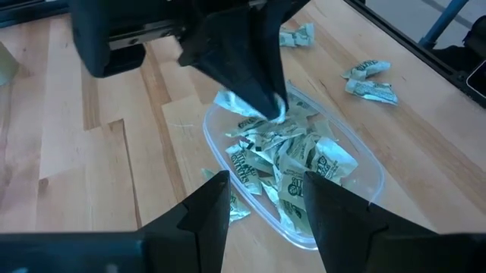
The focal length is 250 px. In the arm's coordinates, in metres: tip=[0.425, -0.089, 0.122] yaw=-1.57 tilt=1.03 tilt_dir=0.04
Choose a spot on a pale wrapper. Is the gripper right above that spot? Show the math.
Pale wrapper: at (268, 138)
Spot straight below the gripper: (267, 248)
Error right in the image ≈ 0.005 m
Error up in the image ≈ 0.075 m
Image right, in the arm's axes = (cos(yaw), sin(yaw)) = (cos(-1.57), sin(-1.57)) = (0.001, -1.000)
Image up, in the arm's axes = (-sin(yaw), cos(yaw)) = (1.000, 0.001)
Move = error right · image right + error up · image up = 0.005 · (0.001, -1.000) + 0.075 · (1.000, 0.001) = (0.075, -0.005) m
Target = tip + move = (0.425, -0.089) + (0.075, -0.005) = (0.500, -0.094) m
Distance to move = √(0.075² + (-0.005)²) = 0.075 m
Lined up (within 0.02 m)? 0.075 ≥ 0.02, so no
